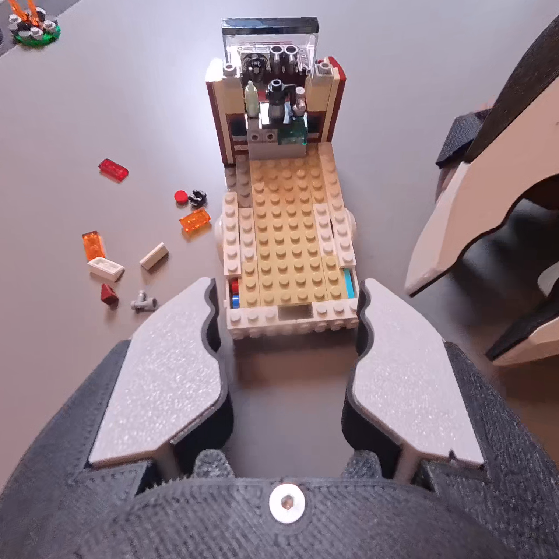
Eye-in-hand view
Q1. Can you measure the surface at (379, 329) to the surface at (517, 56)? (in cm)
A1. 30.3 cm

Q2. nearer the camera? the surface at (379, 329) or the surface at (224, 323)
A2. the surface at (379, 329)

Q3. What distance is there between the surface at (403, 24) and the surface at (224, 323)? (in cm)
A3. 29.6 cm

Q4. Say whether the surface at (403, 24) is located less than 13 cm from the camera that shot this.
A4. no

